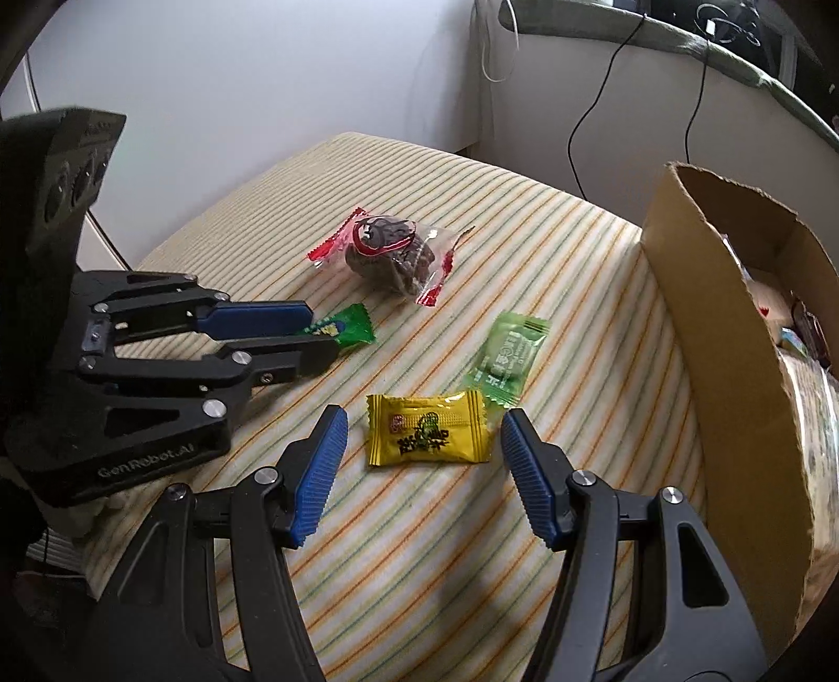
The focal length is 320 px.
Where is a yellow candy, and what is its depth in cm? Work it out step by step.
Location: (441, 427)
Endpoints: (370, 429), (486, 425)
Apparent span = √((486 - 370)² + (429 - 425)²) = 116 px
True span ≈ 4.4 cm
Depth = focal length · true span / apparent span = 320 · 4.4 / 116 = 12.1 cm
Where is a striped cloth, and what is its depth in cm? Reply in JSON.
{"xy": [423, 574], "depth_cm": 9.0}
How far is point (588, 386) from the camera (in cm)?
12.6
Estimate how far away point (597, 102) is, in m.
0.336
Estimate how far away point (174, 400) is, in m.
0.074
